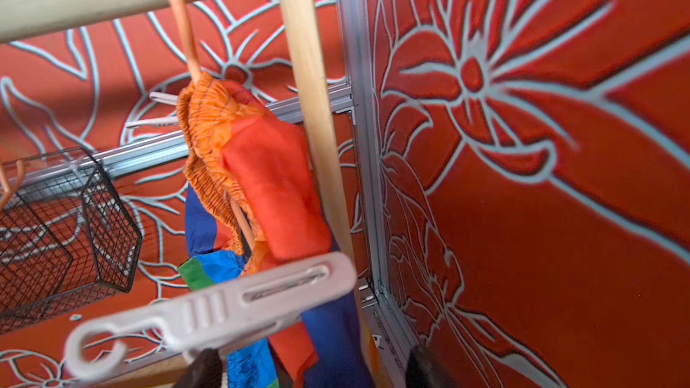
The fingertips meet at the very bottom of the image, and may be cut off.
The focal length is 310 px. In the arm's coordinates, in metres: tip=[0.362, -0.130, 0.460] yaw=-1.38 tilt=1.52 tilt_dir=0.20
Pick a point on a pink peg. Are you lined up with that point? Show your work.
Pink peg: pixel (227, 304)
Where the gripper would land if lowered straight down: (317, 363)
Error right in the picture: about -0.019 m
Error up in the picture: about -0.001 m
Picture right, in the arm's axes = (cos(yaw), sin(yaw)) = (cos(-1.38), sin(-1.38)) = (0.190, -0.982)
Picture up, in the arm's axes = (-sin(yaw), cos(yaw)) = (0.982, 0.190)
Move = error right * picture right + error up * picture up = -0.019 * (0.190, -0.982) + (-0.001) * (0.982, 0.190) = (-0.005, 0.018) m
Target = tip + move = (0.362, -0.130) + (-0.005, 0.018) = (0.357, -0.112) m
Length of the move = sqrt((-0.005)^2 + 0.018^2) = 0.019 m
Lined up (within 0.02 m)? 0.019 < 0.02, so yes
